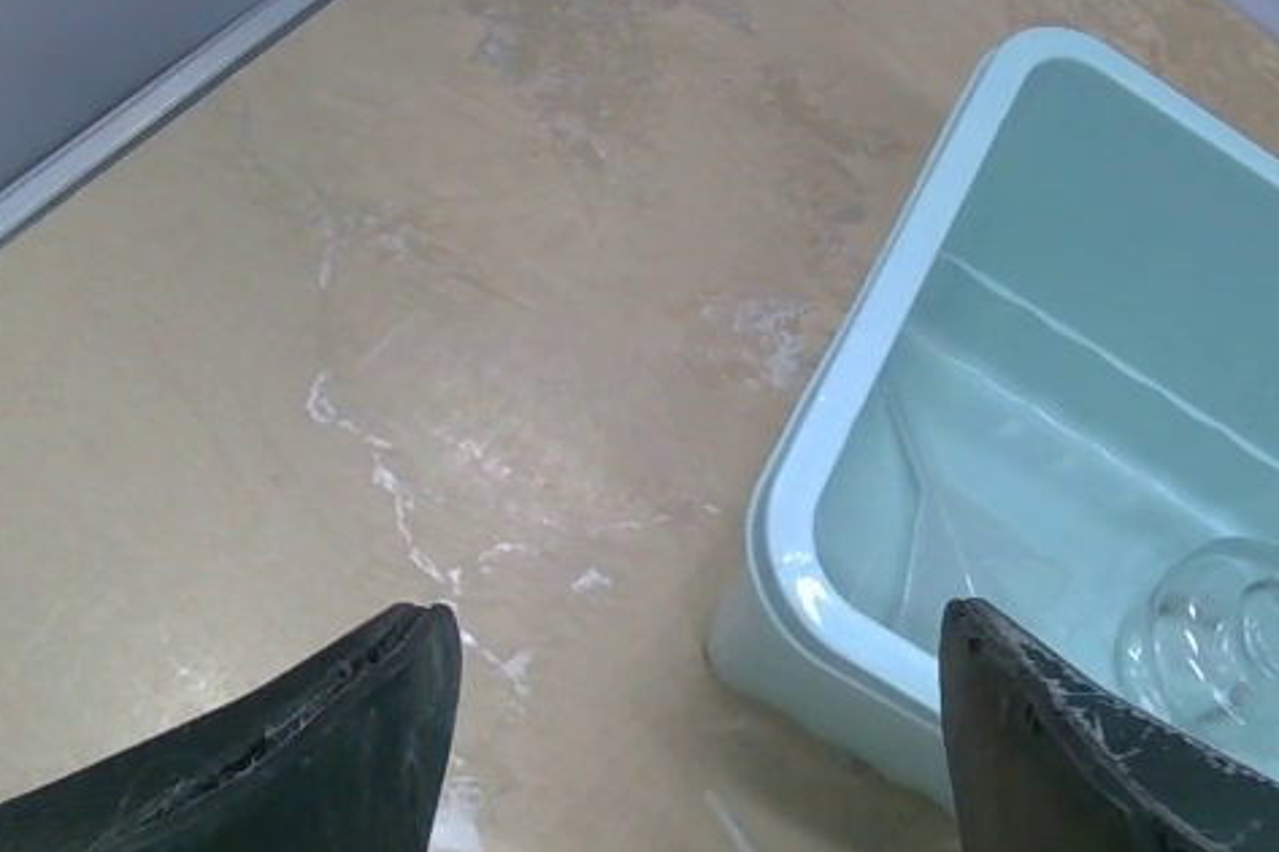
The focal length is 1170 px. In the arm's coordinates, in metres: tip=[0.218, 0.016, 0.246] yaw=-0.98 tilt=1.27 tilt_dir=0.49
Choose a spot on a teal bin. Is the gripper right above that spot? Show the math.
Teal bin: pixel (1155, 361)
Going straight down, the gripper lands at: (484, 810)
Offset right in the picture: about 0.230 m
Offset up in the picture: about 0.166 m
Picture right, in the arm's axes = (cos(yaw), sin(yaw)) = (cos(-0.98), sin(-0.98)) = (0.557, -0.830)
Picture up, in the arm's axes = (-sin(yaw), cos(yaw)) = (0.830, 0.557)
Move = offset right * picture right + offset up * picture up = 0.230 * (0.557, -0.830) + 0.166 * (0.830, 0.557) = (0.266, -0.098) m
New position = tip + move = (0.218, 0.016) + (0.266, -0.098) = (0.484, -0.082) m
Distance to move = sqrt(0.266^2 + (-0.098)^2) = 0.283 m
Lined up (within 0.02 m)? 0.283 >= 0.02, so no
